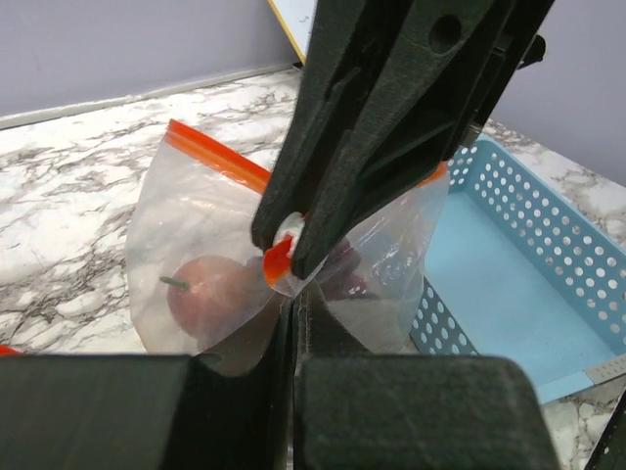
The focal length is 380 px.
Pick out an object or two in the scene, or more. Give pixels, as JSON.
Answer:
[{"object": "small red round fruit", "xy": [201, 289]}]

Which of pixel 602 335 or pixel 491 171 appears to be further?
pixel 491 171

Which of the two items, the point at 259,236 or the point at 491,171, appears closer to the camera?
the point at 259,236

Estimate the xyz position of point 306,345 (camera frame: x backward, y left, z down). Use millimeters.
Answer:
(-83, 2, 23)

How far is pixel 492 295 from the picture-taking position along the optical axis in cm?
40.1

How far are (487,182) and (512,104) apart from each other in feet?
1.07

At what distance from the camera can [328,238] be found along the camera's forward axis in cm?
12.5

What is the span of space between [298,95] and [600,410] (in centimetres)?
38.1

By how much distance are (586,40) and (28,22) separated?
0.81 m

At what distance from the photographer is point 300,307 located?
110 mm

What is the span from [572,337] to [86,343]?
448 mm

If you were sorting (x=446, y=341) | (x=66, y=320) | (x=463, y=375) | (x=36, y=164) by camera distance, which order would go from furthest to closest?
1. (x=36, y=164)
2. (x=66, y=320)
3. (x=446, y=341)
4. (x=463, y=375)

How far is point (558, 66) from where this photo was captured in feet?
2.09

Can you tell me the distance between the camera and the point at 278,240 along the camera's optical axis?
0.410ft

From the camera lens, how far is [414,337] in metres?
0.34

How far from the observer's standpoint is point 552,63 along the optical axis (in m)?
0.64

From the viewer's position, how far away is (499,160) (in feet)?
1.53

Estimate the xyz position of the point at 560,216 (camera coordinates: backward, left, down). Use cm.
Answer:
(-40.4, -26.0, -2.5)
